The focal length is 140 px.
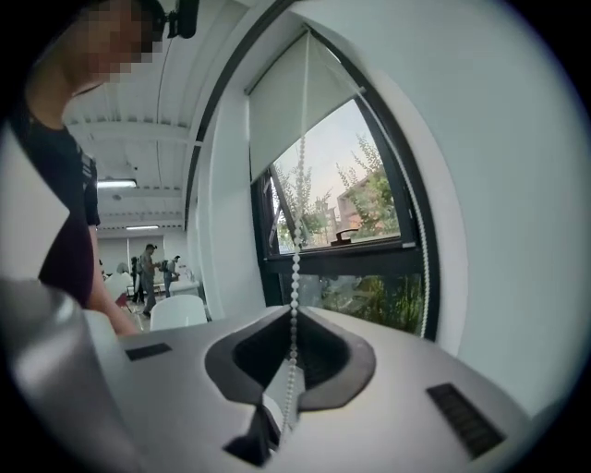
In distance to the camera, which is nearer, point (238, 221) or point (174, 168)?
point (238, 221)

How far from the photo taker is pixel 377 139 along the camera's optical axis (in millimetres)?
324

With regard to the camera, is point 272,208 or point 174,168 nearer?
point 272,208

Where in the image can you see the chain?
(298, 230)

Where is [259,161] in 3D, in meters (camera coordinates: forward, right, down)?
(0.760, -0.225, -0.463)

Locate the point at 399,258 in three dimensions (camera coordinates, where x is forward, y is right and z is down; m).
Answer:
(0.325, 0.275, 0.054)

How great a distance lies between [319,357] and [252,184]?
0.91 metres

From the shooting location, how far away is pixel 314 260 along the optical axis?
1.768ft

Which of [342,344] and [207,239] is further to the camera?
[207,239]

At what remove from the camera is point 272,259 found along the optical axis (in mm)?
740

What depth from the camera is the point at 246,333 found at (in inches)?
2.56

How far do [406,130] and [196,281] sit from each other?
9.985 ft

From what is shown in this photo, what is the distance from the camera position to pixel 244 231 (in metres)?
0.75

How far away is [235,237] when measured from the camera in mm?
715

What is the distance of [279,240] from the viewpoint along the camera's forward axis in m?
0.89

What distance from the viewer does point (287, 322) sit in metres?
0.09

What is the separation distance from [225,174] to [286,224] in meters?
0.49

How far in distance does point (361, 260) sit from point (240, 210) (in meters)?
0.67
